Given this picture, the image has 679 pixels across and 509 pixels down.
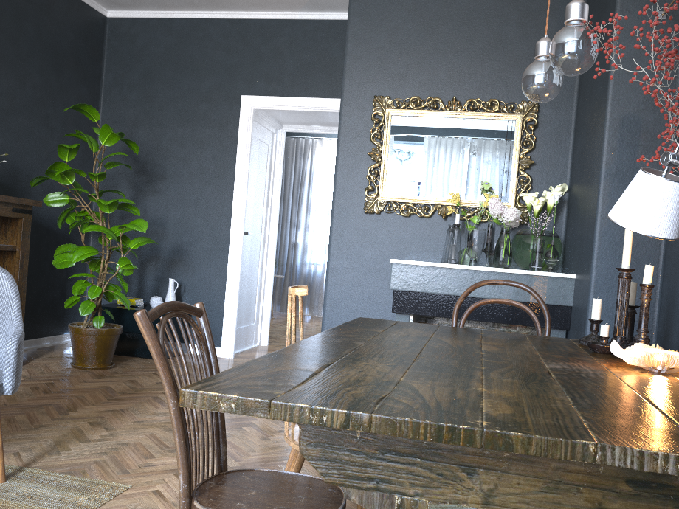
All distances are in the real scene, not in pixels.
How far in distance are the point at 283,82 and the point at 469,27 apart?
1.95 meters

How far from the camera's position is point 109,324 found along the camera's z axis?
16.3 feet

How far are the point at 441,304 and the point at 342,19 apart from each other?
3.01m

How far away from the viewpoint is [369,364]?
4.78 ft

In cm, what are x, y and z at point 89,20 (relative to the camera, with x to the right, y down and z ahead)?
(-217, -204, 577)

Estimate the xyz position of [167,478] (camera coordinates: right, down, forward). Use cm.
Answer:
(-70, 91, 265)

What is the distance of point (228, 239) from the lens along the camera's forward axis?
5.73 meters

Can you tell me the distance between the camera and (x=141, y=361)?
5189 millimetres

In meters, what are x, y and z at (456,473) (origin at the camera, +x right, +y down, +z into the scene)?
(0.20, 0.38, 1.13)

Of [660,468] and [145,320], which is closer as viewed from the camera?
[660,468]

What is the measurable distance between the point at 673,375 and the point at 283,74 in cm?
458

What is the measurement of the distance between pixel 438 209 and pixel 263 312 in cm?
291

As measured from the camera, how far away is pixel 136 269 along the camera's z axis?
5909 mm

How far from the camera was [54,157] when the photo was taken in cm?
543

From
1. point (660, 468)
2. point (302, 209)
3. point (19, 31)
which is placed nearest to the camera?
point (660, 468)

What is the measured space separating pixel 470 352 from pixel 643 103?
1790 millimetres

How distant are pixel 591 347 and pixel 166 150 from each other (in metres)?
4.64

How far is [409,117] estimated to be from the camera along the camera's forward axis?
425cm

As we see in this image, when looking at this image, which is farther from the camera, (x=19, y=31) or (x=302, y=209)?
(x=302, y=209)

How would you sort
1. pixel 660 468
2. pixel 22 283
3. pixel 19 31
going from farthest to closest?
pixel 19 31
pixel 22 283
pixel 660 468

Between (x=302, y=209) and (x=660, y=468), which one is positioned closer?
(x=660, y=468)

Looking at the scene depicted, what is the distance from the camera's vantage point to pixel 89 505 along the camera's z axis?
2.31 metres

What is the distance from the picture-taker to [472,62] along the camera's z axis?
4.20 m
